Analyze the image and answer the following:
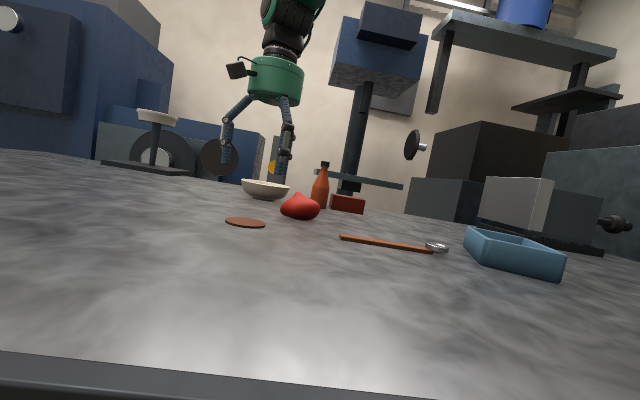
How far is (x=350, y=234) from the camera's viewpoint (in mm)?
547

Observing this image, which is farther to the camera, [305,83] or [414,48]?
[305,83]

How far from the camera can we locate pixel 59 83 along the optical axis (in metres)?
1.85

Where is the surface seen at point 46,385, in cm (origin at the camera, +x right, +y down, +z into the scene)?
(-9.2, 6.2, 9.3)

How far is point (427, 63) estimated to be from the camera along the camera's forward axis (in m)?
3.55

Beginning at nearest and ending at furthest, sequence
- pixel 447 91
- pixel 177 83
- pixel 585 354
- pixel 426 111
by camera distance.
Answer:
1. pixel 585 354
2. pixel 426 111
3. pixel 177 83
4. pixel 447 91

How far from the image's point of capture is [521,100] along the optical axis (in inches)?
145.19

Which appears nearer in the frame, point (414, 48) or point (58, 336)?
point (58, 336)

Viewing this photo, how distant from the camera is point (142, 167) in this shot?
1.02 meters

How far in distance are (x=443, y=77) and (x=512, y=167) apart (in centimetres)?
144.8

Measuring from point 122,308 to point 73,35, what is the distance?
256.7 cm

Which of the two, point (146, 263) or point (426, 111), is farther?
point (426, 111)

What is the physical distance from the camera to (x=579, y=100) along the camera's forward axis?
2.77m

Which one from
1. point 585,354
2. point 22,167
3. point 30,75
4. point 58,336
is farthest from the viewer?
point 30,75

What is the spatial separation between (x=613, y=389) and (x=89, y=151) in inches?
105.08

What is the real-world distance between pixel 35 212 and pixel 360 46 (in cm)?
230.5

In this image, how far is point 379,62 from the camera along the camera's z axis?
219.4 centimetres

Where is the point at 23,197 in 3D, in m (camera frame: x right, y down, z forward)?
(-0.418, -0.004, 0.389)

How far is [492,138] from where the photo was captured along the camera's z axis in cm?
201.4

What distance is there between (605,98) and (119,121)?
14.126 ft

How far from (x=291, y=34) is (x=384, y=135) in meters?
3.28

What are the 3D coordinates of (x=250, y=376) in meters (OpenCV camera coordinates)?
(-0.035, 0.088, 0.138)

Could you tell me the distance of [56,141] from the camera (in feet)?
6.54
